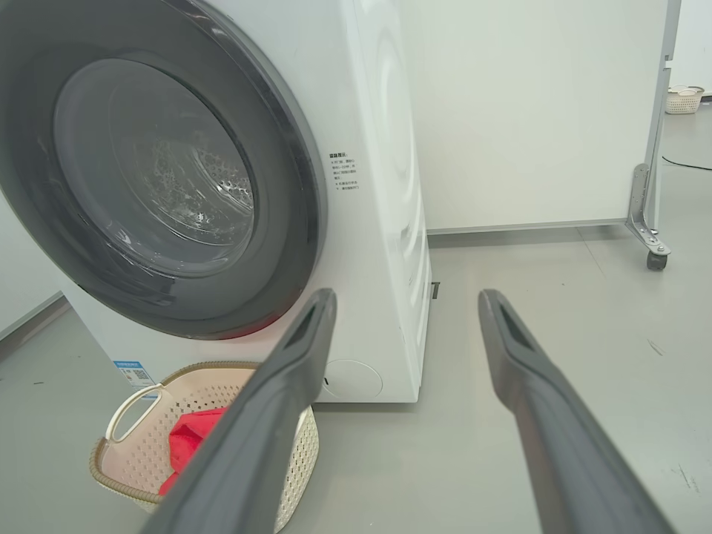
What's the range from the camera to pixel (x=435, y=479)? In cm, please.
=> 52.5
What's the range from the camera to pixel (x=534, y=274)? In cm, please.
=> 92.3
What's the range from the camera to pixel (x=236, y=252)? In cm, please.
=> 50.6
